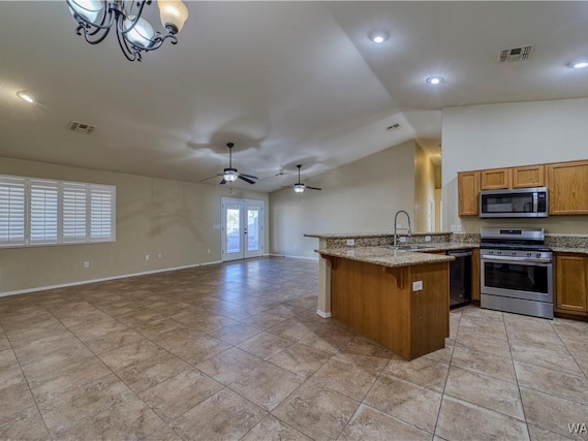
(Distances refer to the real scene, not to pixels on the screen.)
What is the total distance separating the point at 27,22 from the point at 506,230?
5.94 metres

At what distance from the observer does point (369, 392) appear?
2.01m

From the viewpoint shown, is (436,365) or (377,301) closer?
(436,365)

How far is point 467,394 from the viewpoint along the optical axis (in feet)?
6.49

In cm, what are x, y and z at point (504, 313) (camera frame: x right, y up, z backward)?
(284, -125, -367)

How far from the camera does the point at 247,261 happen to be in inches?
344

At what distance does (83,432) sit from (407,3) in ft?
13.0

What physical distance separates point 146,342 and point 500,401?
3.18 m

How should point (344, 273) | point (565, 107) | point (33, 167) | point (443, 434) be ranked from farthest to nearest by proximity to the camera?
1. point (33, 167)
2. point (565, 107)
3. point (344, 273)
4. point (443, 434)

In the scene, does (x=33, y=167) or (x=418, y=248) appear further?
(x=33, y=167)

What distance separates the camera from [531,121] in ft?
13.6

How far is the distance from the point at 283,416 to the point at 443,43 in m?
3.70

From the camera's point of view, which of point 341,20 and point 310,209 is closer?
point 341,20

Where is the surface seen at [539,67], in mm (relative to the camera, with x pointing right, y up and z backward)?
(2885, 1794, -3195)

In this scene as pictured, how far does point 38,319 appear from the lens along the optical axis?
3652 millimetres

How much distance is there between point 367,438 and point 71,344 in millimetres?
3072

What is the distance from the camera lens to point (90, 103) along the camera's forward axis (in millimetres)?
3536

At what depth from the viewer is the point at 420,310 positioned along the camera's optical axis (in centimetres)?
253

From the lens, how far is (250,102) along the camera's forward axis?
3.93m

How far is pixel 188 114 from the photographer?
4.04 m

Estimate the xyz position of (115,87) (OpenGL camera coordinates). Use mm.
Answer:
(-2116, 1577, -3250)

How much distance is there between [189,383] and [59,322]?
258cm

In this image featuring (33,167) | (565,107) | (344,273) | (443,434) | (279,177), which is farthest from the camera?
(279,177)
